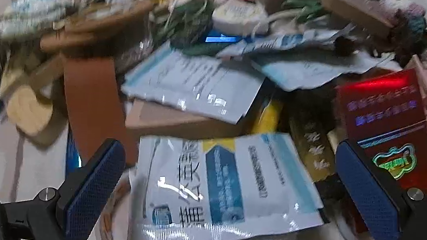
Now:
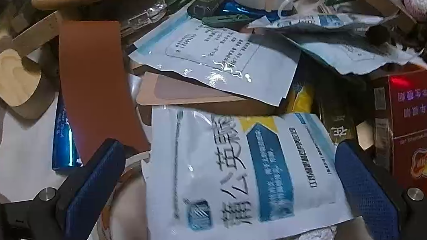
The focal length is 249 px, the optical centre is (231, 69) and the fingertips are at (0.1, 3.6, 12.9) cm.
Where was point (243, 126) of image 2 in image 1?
[204, 147]
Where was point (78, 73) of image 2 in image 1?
[81, 105]
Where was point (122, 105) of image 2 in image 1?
[117, 129]
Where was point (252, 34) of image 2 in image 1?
[222, 61]
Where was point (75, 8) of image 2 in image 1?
[77, 49]
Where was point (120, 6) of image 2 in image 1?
[116, 42]
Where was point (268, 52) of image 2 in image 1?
[235, 75]
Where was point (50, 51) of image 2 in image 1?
[60, 86]
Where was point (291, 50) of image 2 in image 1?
[257, 71]
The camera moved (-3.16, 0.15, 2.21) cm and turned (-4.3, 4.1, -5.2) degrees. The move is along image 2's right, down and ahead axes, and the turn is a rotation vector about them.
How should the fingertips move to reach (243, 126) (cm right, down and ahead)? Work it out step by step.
Same point in image 1: (204, 147)
Lens distortion: small
With the camera's turn undone = (204, 147) rotated by (4.3, -4.1, 5.2) degrees = (180, 124)
Shift in x = 180 − 243 = -63 px
Pixels from centre = 180 − 231 = -51 px
Depth = (focal length × move right − pixels from centre × move ahead) / shift = (249 × (-3.16) − (-51) × 2.21) / (-63) = (-786.84 − (-112.71)) / (-63) = -674.13 / (-63) = 10.7 cm
Right of the camera = (x − centre x) × depth / focal length = (243 − 231) × 10.7 / 249 = 0.5 cm
Down from the camera = (y − centre y) × depth / focal length = (126 − 69) × 10.7 / 249 = 2.4 cm
From the fingertips = (right, down, depth) − fingertips = (0.5, 2.4, 10.7) − (0.1, 3.6, 12.9) = (0.4, -1.2, -2.2) cm
Between the fingers? maybe
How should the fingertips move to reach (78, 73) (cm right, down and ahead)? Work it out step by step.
Same point in image 1: (81, 105)
Lens distortion: too large to triangulate
Estimated depth ≈ 13.5 cm
Right of the camera ≈ -9.6 cm
Down from the camera ≈ 0.3 cm
From the fingertips = (right, down, depth) − fingertips = (-9.6, 0.3, 13.5) − (0.1, 3.6, 12.9) = (-9.7, -3.3, 0.6) cm
Between the fingers? no
